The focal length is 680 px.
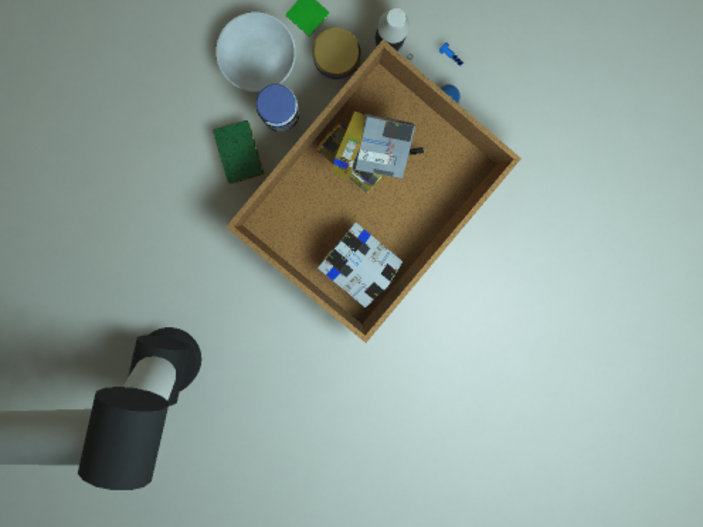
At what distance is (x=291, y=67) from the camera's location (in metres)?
1.175

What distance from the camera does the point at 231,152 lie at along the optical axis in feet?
3.898

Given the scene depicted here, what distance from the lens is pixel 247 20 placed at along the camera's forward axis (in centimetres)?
117.7

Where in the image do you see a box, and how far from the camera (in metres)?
(360, 265), 1.133 metres

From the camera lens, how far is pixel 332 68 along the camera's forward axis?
1.177 meters

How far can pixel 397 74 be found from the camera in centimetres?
118.2

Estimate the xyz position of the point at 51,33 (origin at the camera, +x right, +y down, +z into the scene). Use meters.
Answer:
(-0.531, -0.408, 1.192)

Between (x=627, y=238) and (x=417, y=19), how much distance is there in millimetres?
558

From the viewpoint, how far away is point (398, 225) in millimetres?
1232

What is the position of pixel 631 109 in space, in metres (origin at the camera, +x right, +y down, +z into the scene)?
(0.515, -0.283, 1.233)

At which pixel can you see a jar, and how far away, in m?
(278,108), 1.105 m

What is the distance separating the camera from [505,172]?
3.655ft

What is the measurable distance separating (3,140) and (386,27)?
2.312 ft

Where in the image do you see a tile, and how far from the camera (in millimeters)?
(306,13), 1197 millimeters

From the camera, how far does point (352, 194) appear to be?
4.021 feet

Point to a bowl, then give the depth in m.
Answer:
(255, 51), 1.201 m

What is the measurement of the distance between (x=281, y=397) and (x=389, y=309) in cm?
28.5
